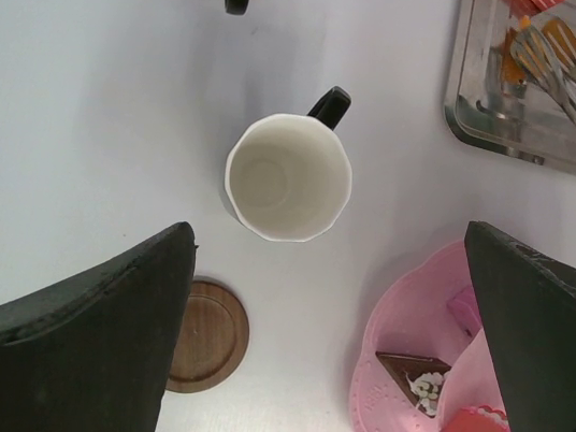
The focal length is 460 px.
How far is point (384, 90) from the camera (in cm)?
44.6
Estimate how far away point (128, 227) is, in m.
0.367
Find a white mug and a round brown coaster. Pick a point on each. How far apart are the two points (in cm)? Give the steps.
White mug: at (287, 163), depth ≈ 38.9 cm
Round brown coaster: at (211, 346), depth ≈ 38.0 cm
Gap in the image plane ≈ 16.3 cm
Depth gap = 38.9 - 38.0 = 0.9 cm
Straight-line distance = √(gap in the image plane² + depth gap²) = √(16.3² + 0.9²) = 16.3 cm
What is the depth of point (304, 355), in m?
0.410
